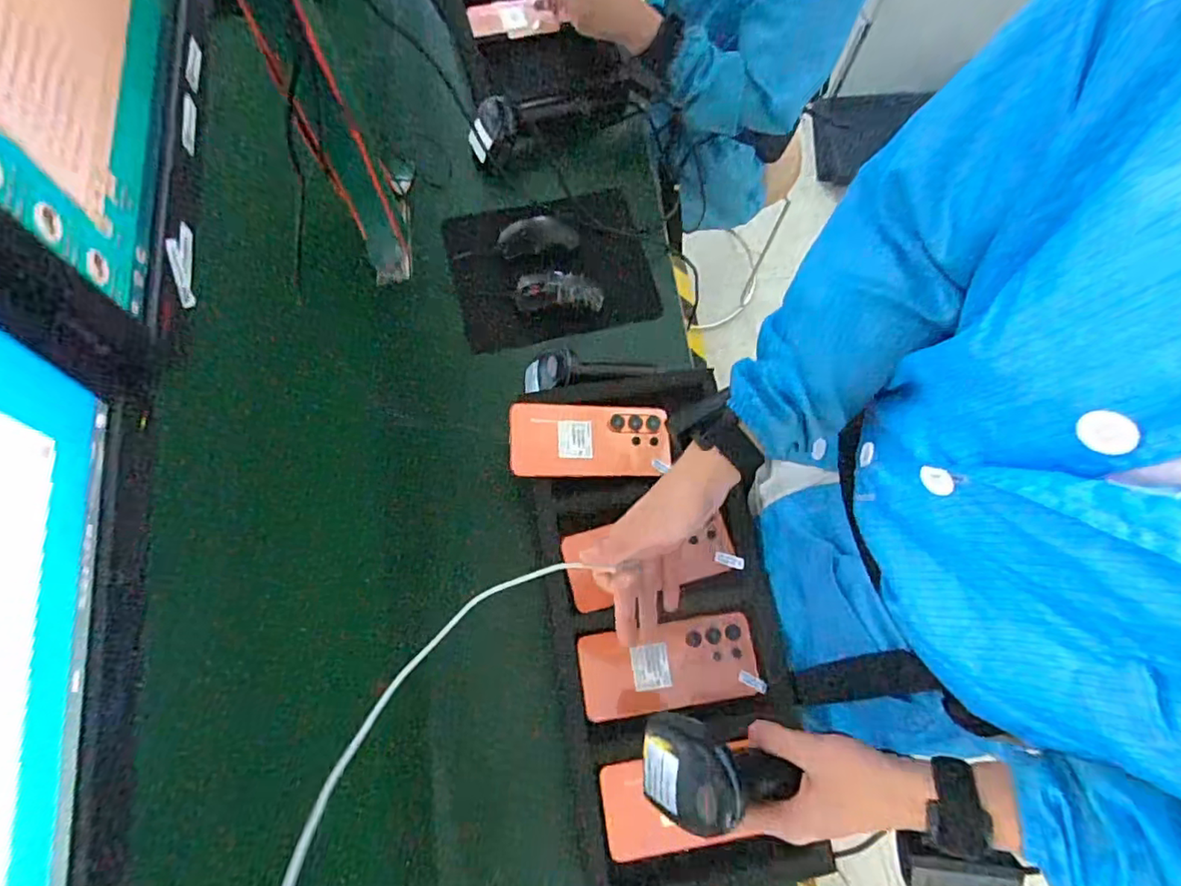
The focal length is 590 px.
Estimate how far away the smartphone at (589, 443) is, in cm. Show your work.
Edge pixels: (508, 440), (670, 440)
Real size across the view ≈ 17.3 cm
Size in the image = 670 - 508 = 162 px
Depth = focal length * real size / size in the image = 590 * 17.3 / 162 = 63.0 cm
